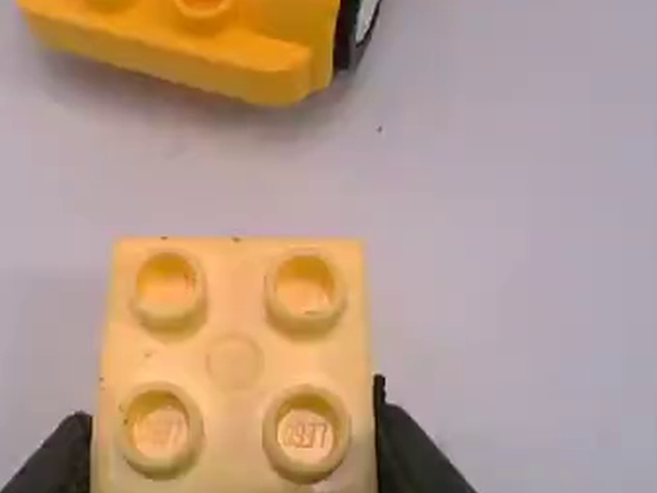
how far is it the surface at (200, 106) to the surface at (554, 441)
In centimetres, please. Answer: 7.5 cm
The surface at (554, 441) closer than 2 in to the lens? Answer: No
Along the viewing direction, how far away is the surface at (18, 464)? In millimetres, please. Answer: 106 mm
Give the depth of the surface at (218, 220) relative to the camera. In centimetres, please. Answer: 12.1 cm
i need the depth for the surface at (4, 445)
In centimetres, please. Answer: 10.7 cm
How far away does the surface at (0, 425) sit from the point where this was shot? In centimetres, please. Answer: 10.8 cm
